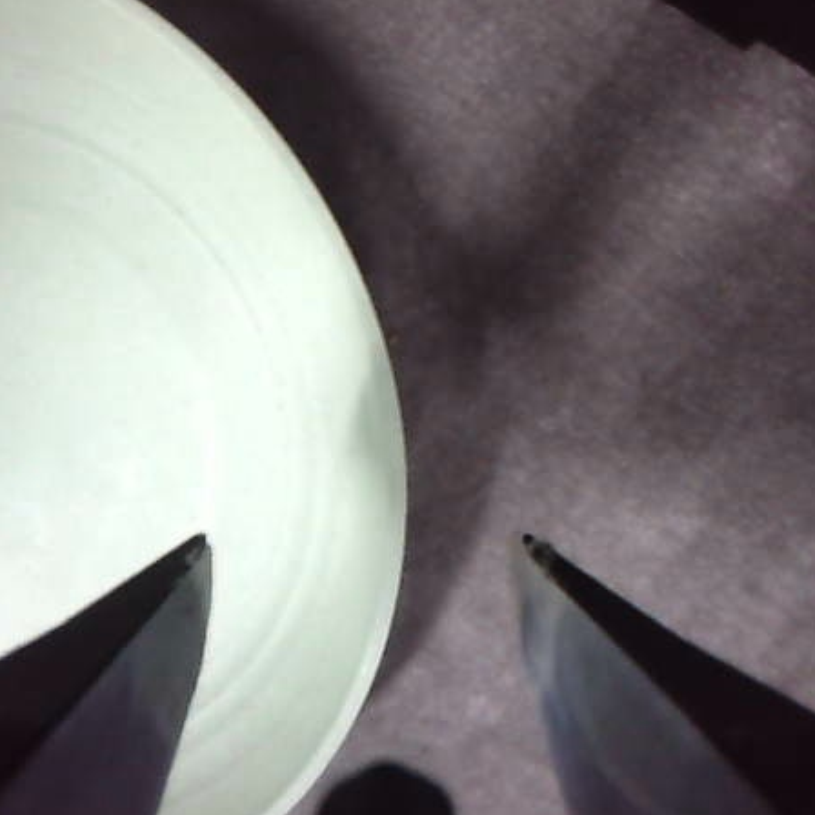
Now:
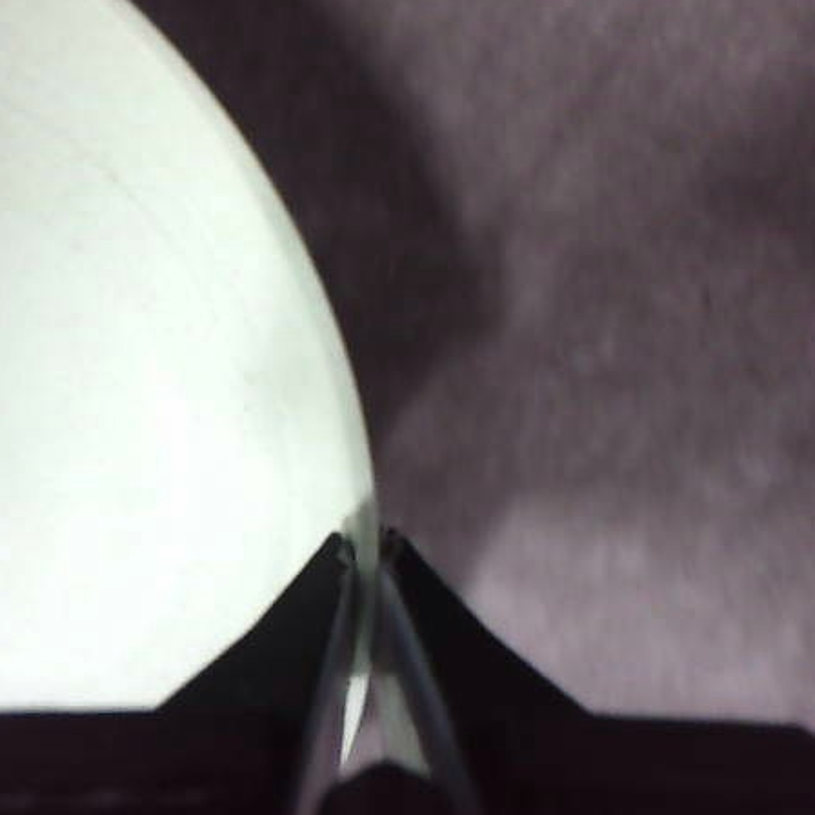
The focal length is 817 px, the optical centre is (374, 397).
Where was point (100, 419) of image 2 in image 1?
[153, 464]
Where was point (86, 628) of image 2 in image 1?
hidden
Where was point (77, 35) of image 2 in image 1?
[176, 153]
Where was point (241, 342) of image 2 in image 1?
[283, 406]
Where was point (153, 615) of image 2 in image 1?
hidden
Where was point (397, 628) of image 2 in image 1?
on the gripper
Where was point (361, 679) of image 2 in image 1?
moved
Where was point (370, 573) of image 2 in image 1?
on the gripper
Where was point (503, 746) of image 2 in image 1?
on the gripper
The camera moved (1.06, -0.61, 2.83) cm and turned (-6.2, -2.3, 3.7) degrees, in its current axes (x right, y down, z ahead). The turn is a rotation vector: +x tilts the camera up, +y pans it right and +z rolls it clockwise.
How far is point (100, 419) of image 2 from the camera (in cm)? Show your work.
Same point in image 1: (153, 464)
Lens distortion: small
With the camera's turn undone = (153, 464) rotated by (6.2, 2.3, -3.7) degrees = (190, 388)
Parallax in x = 190 - 100 = 90 px
Pixels from centre = 190 - 374 = -184 px
Depth = (focal length × move right - pixels from centre × move ahead) / parallax = (817 × 1.06 - (-184) × 2.83) / 90 = (866.02 - (-520.72)) / 90 = 1386.74 / 90 = 15.4 cm
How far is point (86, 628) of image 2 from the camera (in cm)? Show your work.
Same point in image 1: hidden, so can't triangulate
Depth by eye ≈ 16.9 cm
